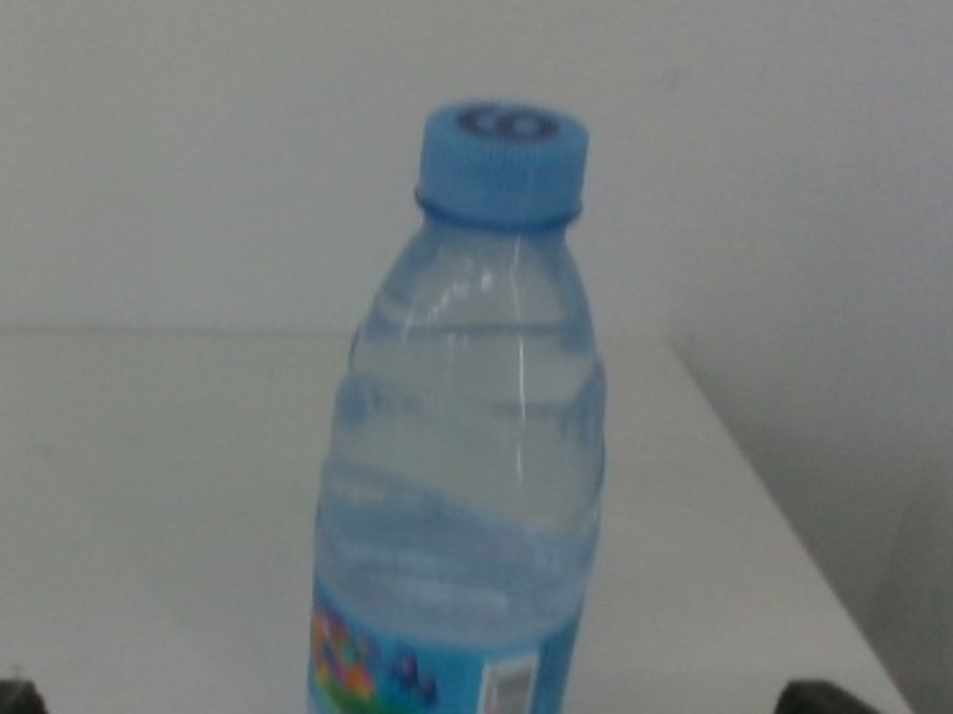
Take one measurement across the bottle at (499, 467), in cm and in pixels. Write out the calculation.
Real span ≈ 6.0 cm
Edges: (330, 445), (600, 481)
Span in pixels = √((600 - 330)² + (481 - 445)²) = 272 px
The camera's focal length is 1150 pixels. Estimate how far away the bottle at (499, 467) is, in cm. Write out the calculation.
Distance from the camera = focal length × real span / span in pixels = 1150 × 6.0 / 272 = 25.4 cm
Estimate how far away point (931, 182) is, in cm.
48.7
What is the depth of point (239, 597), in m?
0.360
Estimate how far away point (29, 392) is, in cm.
46.2
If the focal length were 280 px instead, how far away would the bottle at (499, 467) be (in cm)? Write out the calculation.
Distance from the camera = focal length × real span / span in pixels = 280 × 6.0 / 272 = 6.2 cm
